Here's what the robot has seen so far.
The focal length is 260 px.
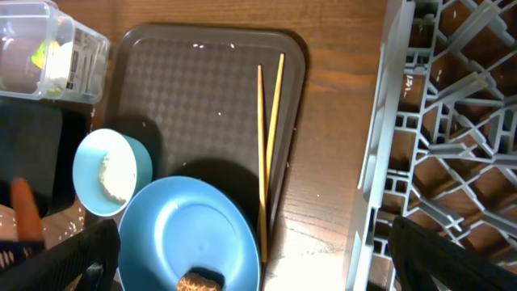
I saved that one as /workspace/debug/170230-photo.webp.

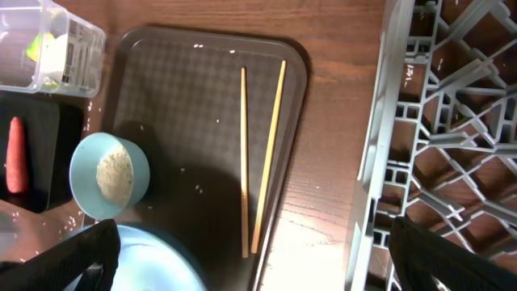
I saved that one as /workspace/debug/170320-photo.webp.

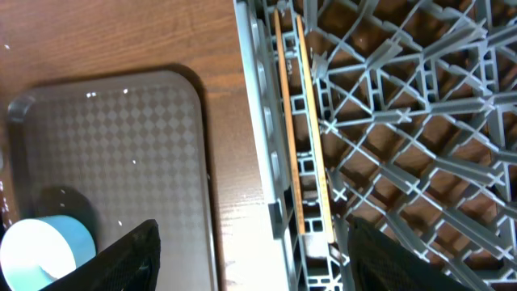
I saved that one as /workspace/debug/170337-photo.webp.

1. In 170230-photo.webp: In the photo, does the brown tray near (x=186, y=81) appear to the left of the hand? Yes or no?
yes
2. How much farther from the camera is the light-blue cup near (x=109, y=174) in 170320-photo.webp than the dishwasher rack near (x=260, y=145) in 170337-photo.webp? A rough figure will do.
20 cm
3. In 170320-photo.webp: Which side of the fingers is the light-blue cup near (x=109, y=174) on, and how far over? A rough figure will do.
23 cm left
